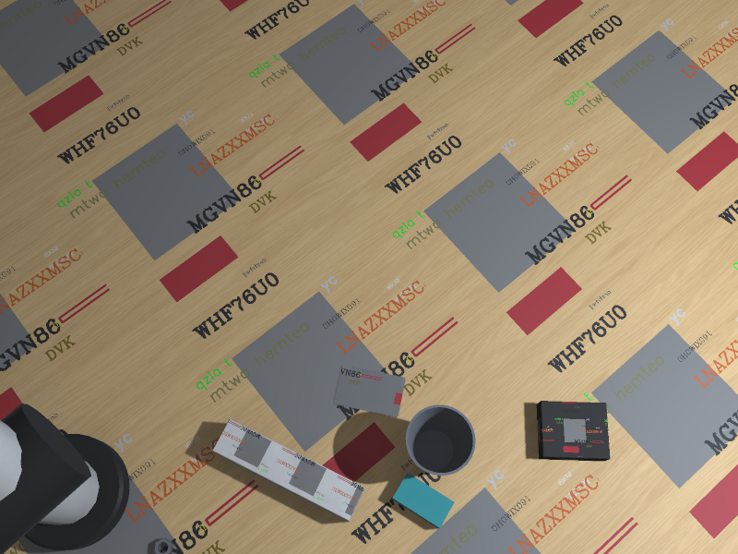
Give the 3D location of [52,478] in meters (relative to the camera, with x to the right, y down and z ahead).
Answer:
(-0.313, 0.199, 0.781)

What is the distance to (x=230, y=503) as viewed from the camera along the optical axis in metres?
0.992

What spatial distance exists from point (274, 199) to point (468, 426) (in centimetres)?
43.0

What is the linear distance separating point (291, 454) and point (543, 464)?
323mm

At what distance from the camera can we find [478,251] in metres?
1.108

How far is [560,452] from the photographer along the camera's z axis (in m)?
0.990

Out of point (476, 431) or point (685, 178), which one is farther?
point (685, 178)

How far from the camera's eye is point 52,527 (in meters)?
0.947

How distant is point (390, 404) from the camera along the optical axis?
1.035 meters

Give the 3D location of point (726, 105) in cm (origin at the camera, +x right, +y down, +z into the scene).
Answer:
(53.9, -25.8, 119.1)

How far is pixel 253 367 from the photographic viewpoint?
1050 mm

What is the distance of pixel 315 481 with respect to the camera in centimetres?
96.4

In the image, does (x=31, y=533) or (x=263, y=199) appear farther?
(x=263, y=199)

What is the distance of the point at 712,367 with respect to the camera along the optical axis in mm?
1057

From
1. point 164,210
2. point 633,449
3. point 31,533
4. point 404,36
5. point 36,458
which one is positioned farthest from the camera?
point 404,36

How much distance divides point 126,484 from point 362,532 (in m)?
0.299

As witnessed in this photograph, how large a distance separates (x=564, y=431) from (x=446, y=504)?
176mm

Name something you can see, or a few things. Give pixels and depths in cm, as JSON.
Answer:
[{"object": "card", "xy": [370, 391], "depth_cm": 104.0}]
